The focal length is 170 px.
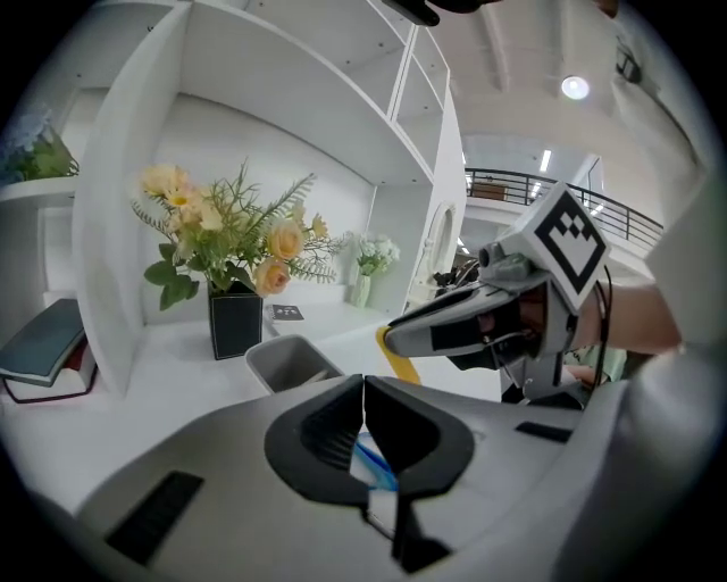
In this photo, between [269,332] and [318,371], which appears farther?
[269,332]

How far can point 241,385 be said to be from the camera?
0.686 ft

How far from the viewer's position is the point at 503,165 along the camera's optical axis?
3.003 meters

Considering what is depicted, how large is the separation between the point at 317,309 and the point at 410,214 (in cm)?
45.5

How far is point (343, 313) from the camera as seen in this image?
0.563 metres

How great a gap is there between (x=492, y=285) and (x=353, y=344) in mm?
348

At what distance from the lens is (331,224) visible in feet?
1.811

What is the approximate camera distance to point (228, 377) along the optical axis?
0.212 m

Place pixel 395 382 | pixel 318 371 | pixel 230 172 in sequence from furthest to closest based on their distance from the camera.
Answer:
pixel 230 172 > pixel 318 371 > pixel 395 382

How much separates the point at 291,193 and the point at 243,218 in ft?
0.181

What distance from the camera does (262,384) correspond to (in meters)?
0.145

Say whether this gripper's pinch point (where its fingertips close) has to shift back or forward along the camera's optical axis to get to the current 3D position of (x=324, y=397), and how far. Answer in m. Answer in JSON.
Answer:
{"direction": "back", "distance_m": 0.037}

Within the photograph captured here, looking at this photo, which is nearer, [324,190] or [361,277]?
[324,190]

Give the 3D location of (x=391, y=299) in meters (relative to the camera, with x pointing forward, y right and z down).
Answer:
(0.634, 0.104, 0.031)

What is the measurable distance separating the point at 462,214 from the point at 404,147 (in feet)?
6.867

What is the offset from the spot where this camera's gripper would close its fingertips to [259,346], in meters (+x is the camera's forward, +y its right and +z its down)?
(0.070, -0.130, 0.011)

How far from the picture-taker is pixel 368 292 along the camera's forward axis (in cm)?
66.2

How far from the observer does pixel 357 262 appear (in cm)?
60.7

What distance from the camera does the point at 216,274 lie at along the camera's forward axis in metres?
0.145

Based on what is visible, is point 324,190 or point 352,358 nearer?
point 352,358

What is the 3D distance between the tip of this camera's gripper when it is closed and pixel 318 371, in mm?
142

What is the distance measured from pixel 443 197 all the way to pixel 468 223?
3334mm

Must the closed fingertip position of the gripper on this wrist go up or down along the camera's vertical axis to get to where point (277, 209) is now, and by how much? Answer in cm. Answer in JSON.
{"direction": "up", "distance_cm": 12.8}

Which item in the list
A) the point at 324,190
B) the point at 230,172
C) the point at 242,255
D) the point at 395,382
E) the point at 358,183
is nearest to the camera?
the point at 395,382

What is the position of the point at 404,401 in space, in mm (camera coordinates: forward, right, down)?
(71, 19, 52)

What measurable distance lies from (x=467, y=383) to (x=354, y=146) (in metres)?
0.672

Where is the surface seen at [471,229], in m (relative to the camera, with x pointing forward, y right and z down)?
(4.013, 2.912, -1.674)
